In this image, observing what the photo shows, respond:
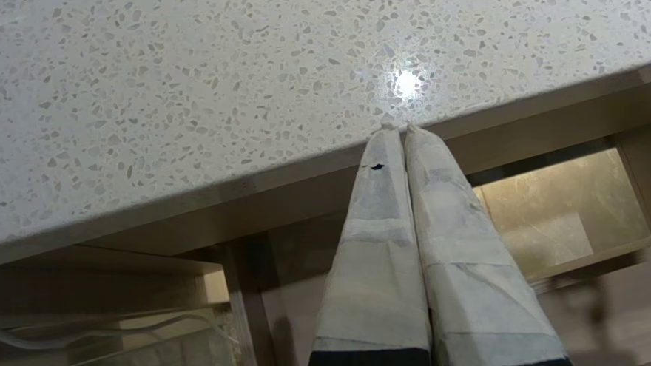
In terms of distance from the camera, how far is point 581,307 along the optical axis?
0.739 m

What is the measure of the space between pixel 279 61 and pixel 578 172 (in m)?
0.749

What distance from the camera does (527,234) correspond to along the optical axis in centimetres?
79.2

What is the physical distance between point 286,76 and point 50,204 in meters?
0.124

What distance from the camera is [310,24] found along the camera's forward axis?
0.232m

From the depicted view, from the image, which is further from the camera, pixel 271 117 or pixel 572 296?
pixel 572 296

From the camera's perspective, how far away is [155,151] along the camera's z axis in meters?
0.228

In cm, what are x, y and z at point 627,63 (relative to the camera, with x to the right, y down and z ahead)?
(14.2, -5.6, 21.2)

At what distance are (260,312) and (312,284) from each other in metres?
0.090

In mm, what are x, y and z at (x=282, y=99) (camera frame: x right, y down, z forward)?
(-20, -39, 225)

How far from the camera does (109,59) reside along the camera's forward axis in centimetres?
24.2

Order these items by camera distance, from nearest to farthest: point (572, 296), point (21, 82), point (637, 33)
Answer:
1. point (637, 33)
2. point (21, 82)
3. point (572, 296)

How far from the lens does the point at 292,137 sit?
22.0cm

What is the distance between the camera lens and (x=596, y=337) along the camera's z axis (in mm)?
730

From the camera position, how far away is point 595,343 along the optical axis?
0.728 m

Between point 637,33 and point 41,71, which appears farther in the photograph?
point 41,71

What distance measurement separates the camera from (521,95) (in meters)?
0.213

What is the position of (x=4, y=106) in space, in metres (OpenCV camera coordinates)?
(-0.157, -0.038, 0.243)

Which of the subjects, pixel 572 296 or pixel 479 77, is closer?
pixel 479 77

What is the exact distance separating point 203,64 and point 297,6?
0.054m

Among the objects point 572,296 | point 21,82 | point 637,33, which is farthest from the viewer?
point 572,296

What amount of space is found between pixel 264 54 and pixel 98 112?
0.085m

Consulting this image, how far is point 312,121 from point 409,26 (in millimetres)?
67
